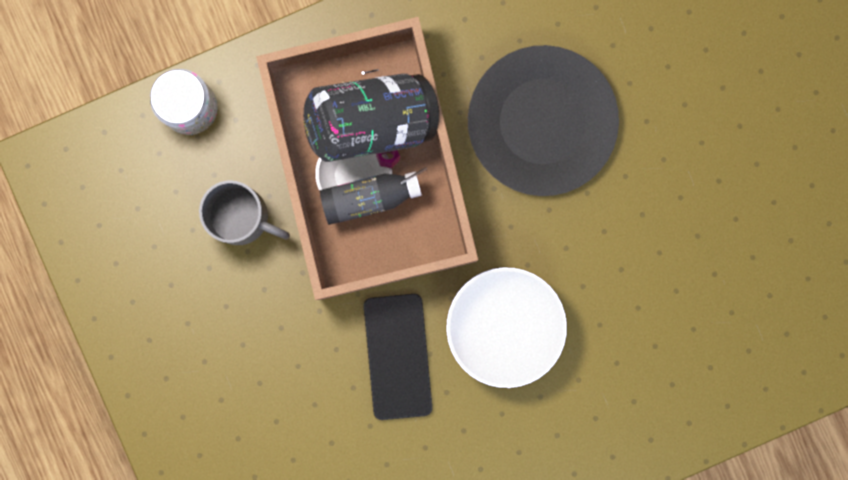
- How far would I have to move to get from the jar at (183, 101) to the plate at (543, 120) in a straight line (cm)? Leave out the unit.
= 45
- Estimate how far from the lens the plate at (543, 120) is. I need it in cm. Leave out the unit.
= 262
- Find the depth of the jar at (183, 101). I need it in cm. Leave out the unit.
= 249
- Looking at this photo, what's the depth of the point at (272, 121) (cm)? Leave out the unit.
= 250
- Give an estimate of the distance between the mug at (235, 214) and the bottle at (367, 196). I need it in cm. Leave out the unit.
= 18
